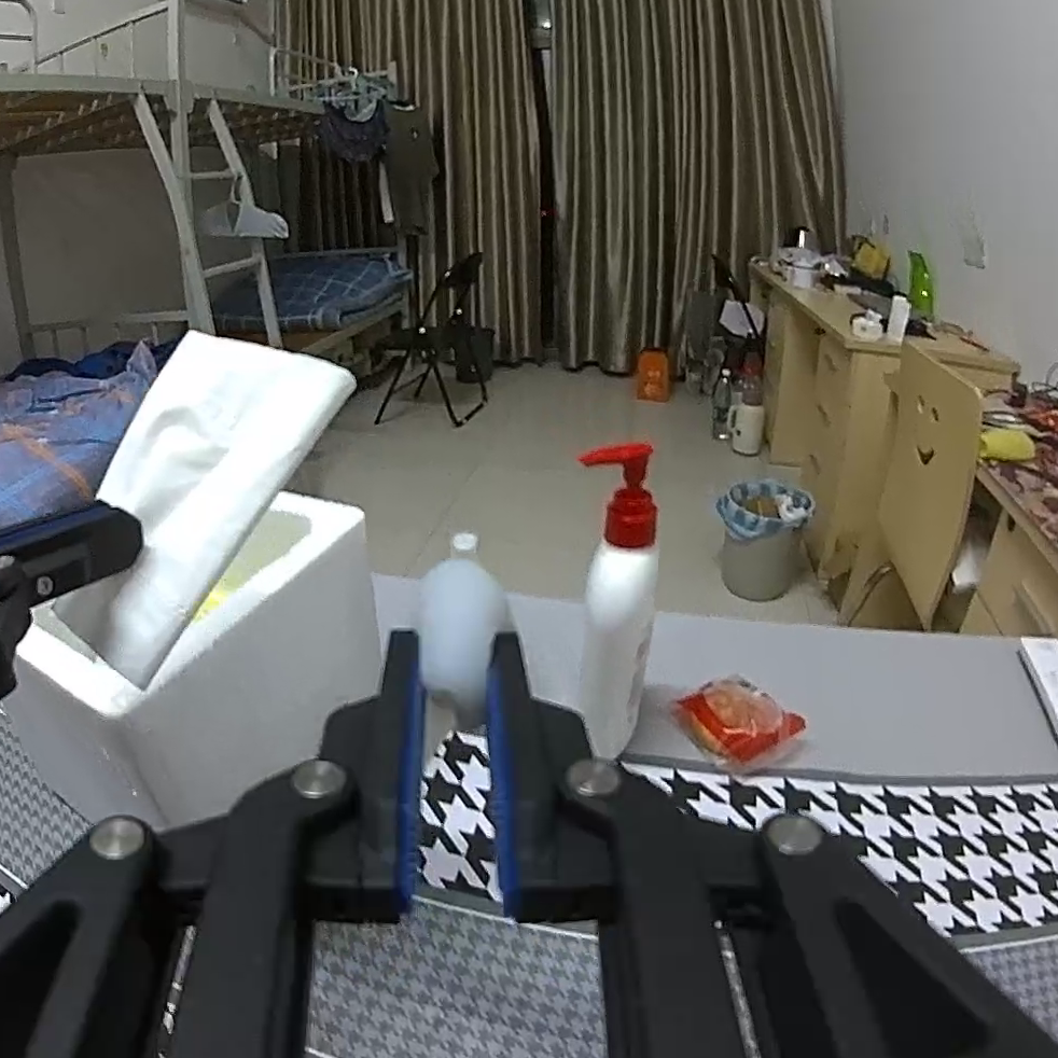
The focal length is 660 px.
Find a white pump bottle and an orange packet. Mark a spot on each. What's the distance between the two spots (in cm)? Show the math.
White pump bottle: at (617, 622), depth ≈ 32.9 cm
Orange packet: at (738, 717), depth ≈ 37.3 cm
Gap across the image ≈ 12.2 cm
Depth gap = 37.3 − 32.9 = 4.4 cm
Total distance = √(gap across the image² + depth gap²) = √(12.2² + 4.4²) = 13.0 cm
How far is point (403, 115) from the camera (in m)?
3.16
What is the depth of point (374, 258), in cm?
362.0
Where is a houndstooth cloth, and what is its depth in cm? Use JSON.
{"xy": [884, 834], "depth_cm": 29.0}
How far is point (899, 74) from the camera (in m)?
1.90
